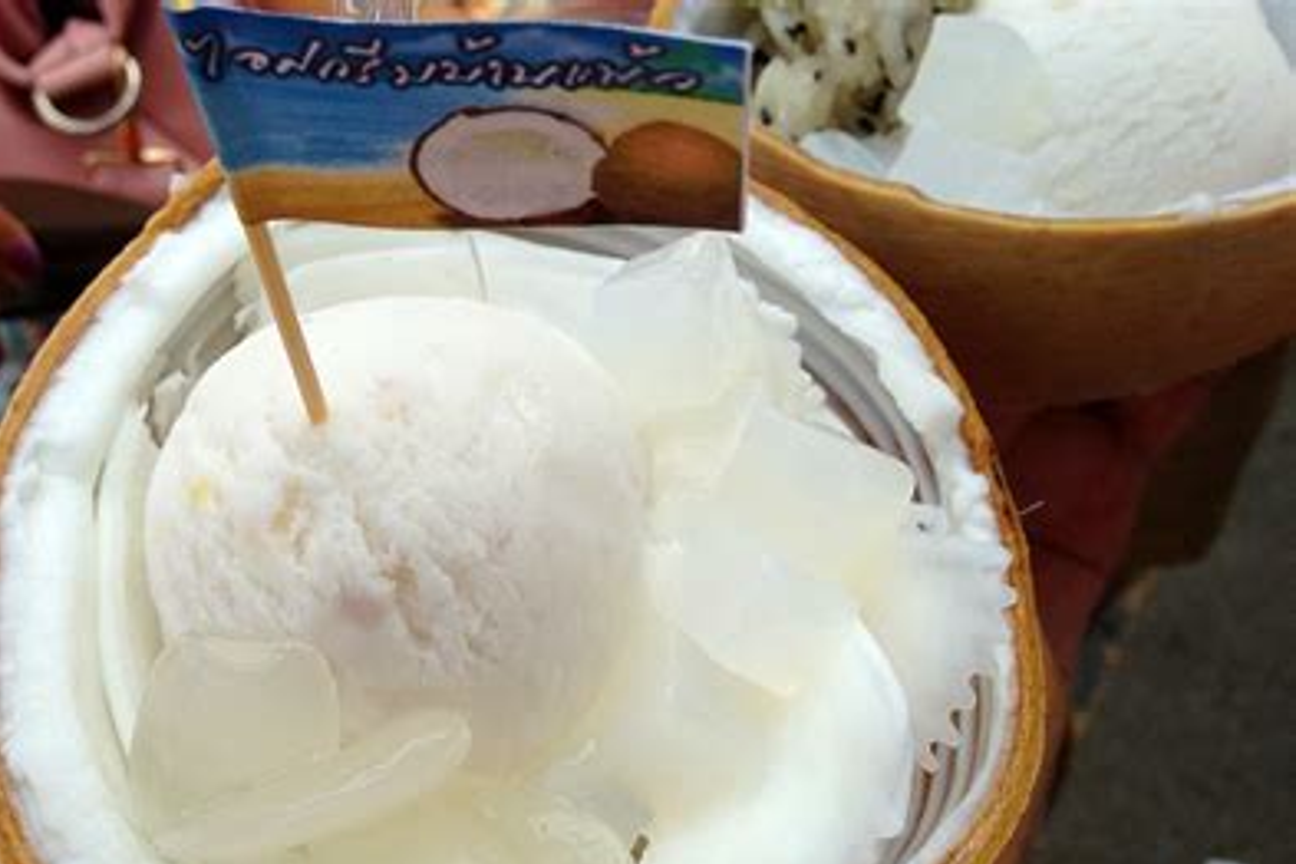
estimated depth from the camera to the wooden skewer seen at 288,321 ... 289 millimeters
